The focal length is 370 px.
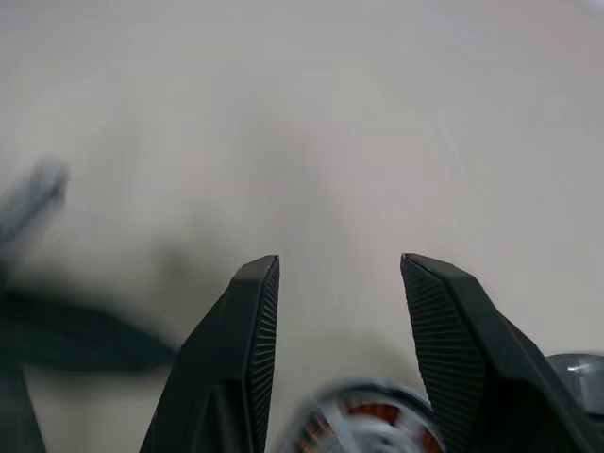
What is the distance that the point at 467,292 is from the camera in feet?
0.23

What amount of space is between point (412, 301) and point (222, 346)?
0.05 m

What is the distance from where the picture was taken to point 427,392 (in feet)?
0.26

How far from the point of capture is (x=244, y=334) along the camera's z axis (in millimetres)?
64

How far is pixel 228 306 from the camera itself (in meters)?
0.07

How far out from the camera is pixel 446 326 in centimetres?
7.2

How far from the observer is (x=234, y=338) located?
0.209 feet

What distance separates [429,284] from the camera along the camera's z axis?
3.12 inches

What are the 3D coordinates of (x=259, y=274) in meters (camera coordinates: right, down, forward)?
(-0.008, 0.010, 0.081)

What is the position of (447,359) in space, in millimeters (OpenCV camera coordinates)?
(29, 26, 72)

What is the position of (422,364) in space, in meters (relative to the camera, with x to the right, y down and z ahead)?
(0.028, 0.031, 0.083)

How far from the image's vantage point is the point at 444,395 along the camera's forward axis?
72 millimetres

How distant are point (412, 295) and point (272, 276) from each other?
0.04 metres

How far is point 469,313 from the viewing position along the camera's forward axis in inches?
2.58
